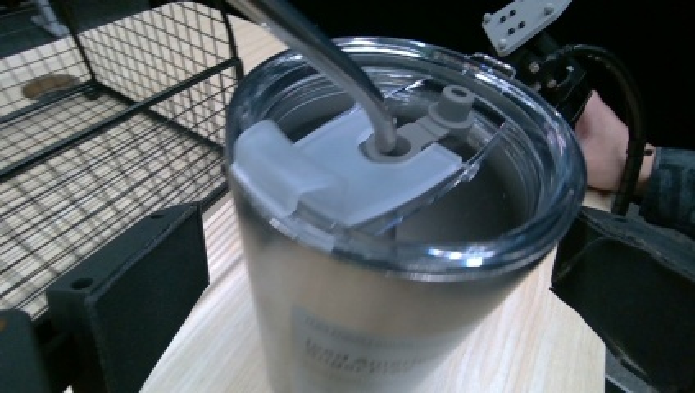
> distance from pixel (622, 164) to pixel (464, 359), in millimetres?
222 mm
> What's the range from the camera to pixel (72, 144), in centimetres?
15.7 cm
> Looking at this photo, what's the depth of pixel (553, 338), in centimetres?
22.7 cm
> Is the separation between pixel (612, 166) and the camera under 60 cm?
yes
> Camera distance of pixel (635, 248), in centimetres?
6.7 cm
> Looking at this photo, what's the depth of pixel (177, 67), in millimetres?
393 mm
